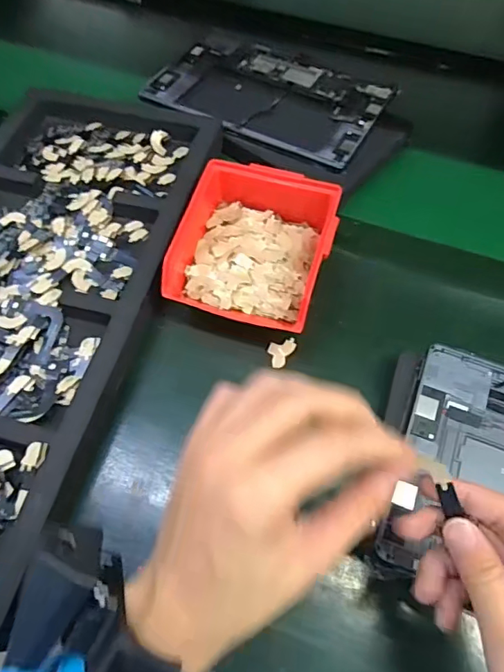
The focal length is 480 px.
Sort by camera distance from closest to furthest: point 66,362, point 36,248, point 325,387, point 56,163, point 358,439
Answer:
point 358,439 → point 325,387 → point 66,362 → point 36,248 → point 56,163

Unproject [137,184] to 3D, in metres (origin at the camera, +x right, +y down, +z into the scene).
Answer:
(-0.115, -0.152, 0.487)

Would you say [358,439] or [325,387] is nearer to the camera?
[358,439]

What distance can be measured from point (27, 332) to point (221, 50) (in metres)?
0.42

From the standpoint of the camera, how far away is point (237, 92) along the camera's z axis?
0.55 metres

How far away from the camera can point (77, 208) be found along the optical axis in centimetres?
46.8

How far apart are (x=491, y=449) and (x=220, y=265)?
0.26 m

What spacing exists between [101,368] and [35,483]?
0.304 feet

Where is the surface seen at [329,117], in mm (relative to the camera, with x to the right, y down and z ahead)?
(86, -240, 533)

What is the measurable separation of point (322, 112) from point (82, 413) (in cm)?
40.9

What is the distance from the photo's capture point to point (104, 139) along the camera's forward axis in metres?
0.51

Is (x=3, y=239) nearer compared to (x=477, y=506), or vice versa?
(x=477, y=506)

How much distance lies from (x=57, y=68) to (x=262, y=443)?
23.15 inches

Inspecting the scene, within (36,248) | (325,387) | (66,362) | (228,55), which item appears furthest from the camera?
(228,55)

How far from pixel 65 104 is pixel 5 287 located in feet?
0.77

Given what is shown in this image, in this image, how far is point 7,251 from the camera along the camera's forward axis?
449 mm

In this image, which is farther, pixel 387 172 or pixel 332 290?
pixel 387 172

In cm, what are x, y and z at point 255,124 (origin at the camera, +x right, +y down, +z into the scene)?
(0.3, -22.9, 52.4)

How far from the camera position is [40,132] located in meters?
0.52

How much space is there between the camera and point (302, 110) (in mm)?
539

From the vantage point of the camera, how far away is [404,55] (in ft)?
2.01

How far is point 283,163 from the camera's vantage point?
19.48 inches

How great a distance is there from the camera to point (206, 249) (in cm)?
43.2
